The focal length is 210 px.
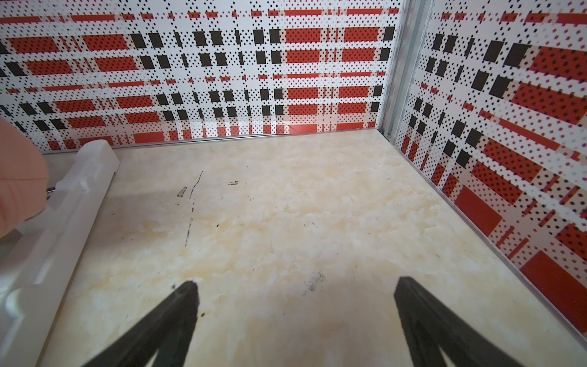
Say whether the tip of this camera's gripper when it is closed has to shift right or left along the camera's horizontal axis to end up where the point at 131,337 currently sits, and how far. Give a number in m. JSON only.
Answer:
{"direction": "left", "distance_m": 0.051}

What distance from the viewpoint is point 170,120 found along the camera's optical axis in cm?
47.4

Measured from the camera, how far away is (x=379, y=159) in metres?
0.37

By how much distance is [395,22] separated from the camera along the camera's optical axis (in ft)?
1.29

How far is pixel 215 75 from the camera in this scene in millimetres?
429

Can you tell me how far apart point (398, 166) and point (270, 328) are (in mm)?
300

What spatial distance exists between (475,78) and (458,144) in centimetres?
9.0

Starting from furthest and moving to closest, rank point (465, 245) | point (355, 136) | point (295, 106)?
point (295, 106) > point (355, 136) > point (465, 245)

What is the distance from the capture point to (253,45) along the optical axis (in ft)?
1.32

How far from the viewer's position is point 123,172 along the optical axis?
1.174 ft

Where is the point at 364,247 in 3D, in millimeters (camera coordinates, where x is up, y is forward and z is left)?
(-72, 236, -80)

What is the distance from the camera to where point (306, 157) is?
1.277 ft

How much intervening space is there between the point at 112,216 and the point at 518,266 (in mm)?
537

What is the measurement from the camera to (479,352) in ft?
0.19

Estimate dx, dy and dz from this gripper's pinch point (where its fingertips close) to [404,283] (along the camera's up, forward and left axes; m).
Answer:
(0.008, -0.004, -0.048)

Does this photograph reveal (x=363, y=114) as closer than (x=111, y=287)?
No

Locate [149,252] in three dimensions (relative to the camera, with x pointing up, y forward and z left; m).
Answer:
(-0.077, 0.237, 0.169)

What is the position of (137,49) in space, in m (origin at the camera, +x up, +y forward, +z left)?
(0.231, 0.386, 0.299)

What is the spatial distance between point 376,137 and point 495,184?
8.15 inches

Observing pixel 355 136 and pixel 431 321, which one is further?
pixel 355 136

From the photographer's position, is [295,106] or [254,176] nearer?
[254,176]

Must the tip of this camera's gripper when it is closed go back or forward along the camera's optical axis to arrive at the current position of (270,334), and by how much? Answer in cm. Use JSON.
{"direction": "forward", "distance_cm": 7.8}

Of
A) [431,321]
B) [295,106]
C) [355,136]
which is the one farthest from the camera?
[295,106]

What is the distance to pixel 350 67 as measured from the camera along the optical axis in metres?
0.44

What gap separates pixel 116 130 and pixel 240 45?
0.34 metres

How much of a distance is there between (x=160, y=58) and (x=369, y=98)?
17.47 inches

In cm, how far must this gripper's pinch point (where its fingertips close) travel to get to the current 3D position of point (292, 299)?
11.3
